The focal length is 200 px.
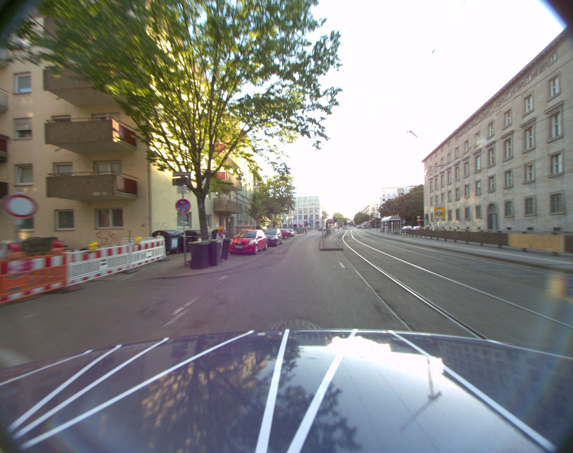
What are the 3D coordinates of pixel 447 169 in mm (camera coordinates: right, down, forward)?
(35383, -12975, 44425)

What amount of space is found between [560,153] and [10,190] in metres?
46.0

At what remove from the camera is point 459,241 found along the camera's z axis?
48.1ft

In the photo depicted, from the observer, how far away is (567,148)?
20.2m

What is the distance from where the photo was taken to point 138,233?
455 inches

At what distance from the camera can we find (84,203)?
38.6ft

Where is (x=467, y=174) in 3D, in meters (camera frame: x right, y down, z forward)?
(33.95, -10.27, 37.96)

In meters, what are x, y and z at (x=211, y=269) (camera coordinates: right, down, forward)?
(-3.09, 1.66, 8.20)

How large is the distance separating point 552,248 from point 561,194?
21942 millimetres

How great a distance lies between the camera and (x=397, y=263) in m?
8.69

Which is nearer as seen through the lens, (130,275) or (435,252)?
(130,275)

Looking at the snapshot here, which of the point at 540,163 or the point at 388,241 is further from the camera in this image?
the point at 540,163

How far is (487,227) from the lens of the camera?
32.3 m

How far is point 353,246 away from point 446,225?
42.1 metres

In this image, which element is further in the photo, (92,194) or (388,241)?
(388,241)

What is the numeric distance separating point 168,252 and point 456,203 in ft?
170

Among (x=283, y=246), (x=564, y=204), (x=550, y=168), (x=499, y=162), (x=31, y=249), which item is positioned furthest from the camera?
(x=499, y=162)

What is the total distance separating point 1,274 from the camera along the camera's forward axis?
13.8 feet

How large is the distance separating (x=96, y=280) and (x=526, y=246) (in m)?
17.6

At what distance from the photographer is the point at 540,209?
23.2 m

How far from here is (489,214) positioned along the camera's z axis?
3217 cm

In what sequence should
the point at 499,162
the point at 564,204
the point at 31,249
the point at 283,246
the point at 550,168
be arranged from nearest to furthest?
the point at 31,249, the point at 283,246, the point at 564,204, the point at 550,168, the point at 499,162

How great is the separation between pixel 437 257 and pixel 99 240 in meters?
18.6
